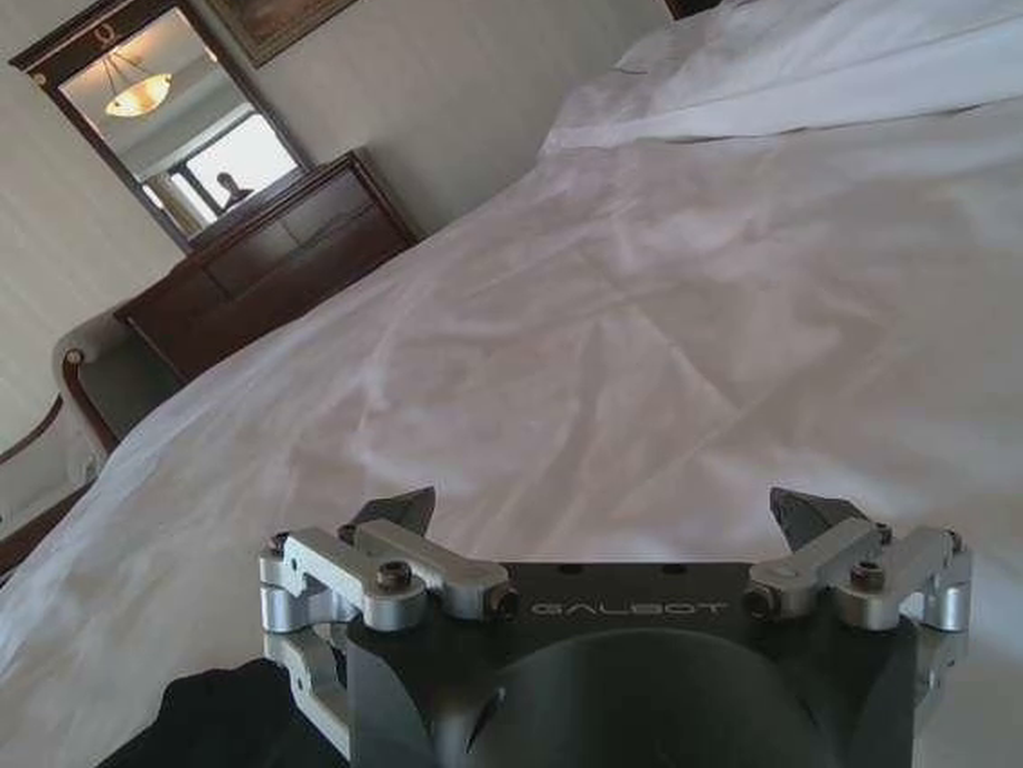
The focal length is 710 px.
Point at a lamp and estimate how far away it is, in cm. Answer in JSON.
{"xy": [138, 98], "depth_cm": 299.2}
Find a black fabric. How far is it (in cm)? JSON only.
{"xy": [235, 718], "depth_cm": 37.9}
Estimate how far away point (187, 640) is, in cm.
47.1
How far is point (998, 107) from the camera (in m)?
0.45
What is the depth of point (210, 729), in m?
0.38
